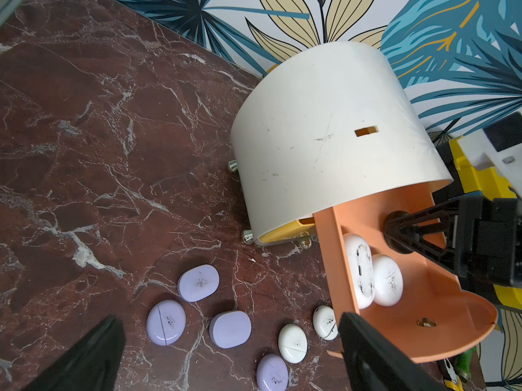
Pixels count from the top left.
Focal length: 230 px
Measured from the camera, the lilac case near <167, 318> is 293 mm away.
The lilac case near <167, 318> is approximately 48 mm in width.
